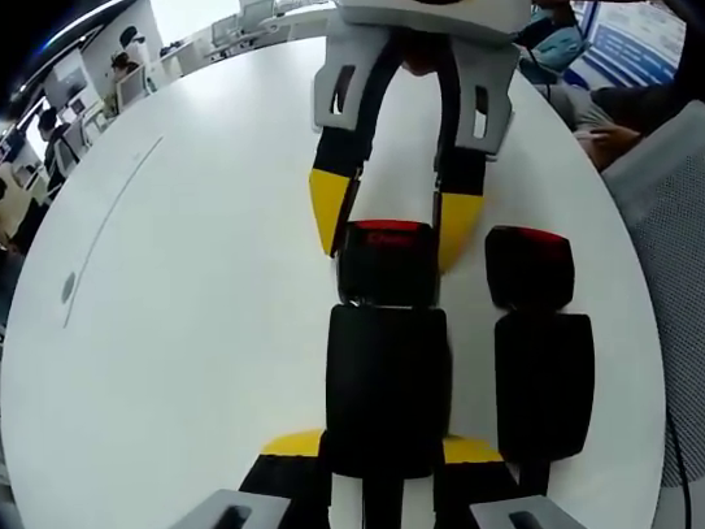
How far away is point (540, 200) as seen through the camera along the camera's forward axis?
0.185m

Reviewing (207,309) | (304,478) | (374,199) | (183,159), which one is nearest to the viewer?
(304,478)

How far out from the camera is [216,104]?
0.338 meters

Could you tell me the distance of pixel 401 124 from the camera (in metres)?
0.244

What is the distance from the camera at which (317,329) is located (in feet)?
0.498

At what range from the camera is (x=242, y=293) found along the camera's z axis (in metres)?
0.168

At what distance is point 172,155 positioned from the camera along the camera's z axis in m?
0.281

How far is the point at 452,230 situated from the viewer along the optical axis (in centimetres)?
13.8

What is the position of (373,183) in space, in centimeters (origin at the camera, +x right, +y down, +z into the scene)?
(1.5, -6.2, 20.3)

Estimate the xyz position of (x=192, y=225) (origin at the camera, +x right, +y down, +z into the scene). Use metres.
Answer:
(-0.137, -0.037, 0.206)

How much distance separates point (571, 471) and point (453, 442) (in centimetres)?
10.7

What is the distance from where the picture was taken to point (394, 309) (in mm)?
119

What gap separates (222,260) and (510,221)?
0.691ft

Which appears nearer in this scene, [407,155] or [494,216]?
[494,216]

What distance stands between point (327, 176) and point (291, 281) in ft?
0.223

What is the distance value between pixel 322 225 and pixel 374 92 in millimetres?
81

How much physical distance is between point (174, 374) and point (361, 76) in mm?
210

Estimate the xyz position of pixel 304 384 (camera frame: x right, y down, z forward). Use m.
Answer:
(-0.027, 0.064, 0.137)

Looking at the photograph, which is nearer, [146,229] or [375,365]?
[375,365]

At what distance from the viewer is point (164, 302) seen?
17.3 cm

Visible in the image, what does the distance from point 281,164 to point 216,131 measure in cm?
14.6

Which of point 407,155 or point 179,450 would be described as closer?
point 179,450

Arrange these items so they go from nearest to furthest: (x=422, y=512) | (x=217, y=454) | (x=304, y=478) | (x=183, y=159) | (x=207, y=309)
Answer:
1. (x=304, y=478)
2. (x=422, y=512)
3. (x=217, y=454)
4. (x=207, y=309)
5. (x=183, y=159)
